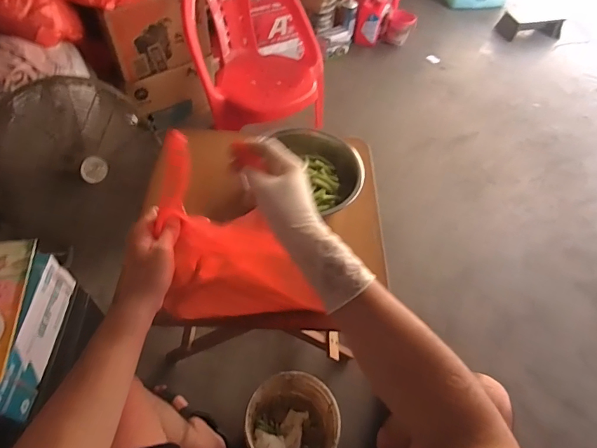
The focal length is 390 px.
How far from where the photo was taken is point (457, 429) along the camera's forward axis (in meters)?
0.335

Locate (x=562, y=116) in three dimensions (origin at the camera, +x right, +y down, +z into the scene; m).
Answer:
(1.315, -0.531, 1.954)

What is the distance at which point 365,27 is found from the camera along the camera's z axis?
2.145 m

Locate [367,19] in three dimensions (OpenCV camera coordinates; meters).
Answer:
(0.377, -1.107, 2.126)

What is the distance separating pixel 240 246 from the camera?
1.708ft

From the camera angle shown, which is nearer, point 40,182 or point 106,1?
point 40,182

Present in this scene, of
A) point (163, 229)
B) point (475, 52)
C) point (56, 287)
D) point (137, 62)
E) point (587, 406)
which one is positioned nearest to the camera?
point (163, 229)

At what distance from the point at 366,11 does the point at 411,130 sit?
74.6 centimetres

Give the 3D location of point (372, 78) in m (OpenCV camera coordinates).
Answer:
(0.378, -0.737, 1.990)

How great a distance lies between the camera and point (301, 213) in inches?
15.61

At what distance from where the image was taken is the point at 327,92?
2.006 m

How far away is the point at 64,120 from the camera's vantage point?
103.8 centimetres

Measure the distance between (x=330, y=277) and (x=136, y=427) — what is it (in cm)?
37.4

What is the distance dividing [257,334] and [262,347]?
0.131ft

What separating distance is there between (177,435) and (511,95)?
7.069 feet

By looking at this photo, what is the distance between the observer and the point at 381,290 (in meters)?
0.392

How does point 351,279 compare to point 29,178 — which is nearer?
point 351,279

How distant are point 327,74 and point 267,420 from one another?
1663mm

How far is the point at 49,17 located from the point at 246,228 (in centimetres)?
108.1

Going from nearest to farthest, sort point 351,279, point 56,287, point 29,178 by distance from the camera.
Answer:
1. point 351,279
2. point 56,287
3. point 29,178

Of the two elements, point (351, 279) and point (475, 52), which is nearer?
point (351, 279)

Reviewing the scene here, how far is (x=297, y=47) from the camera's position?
1.749 metres

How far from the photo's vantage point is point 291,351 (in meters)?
1.125
